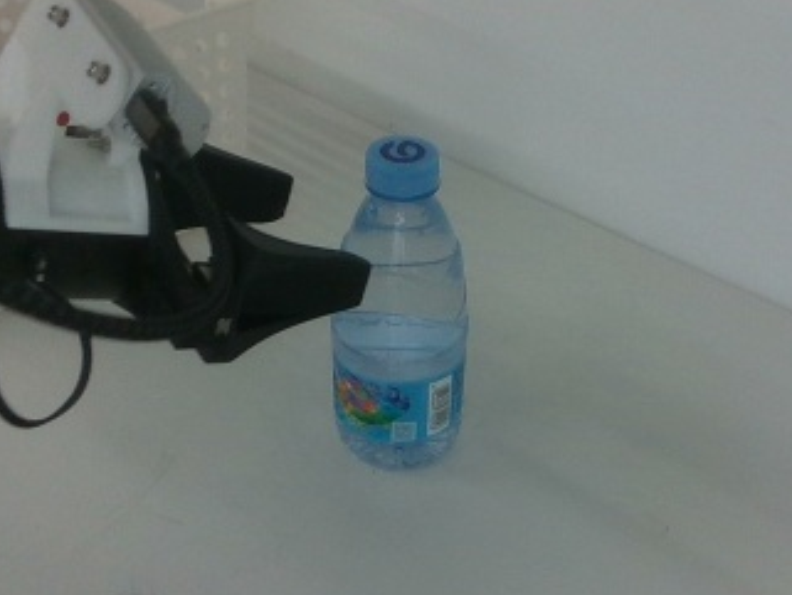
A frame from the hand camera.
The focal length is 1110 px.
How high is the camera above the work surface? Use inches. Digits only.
15.5
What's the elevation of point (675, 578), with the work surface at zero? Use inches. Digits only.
0.0
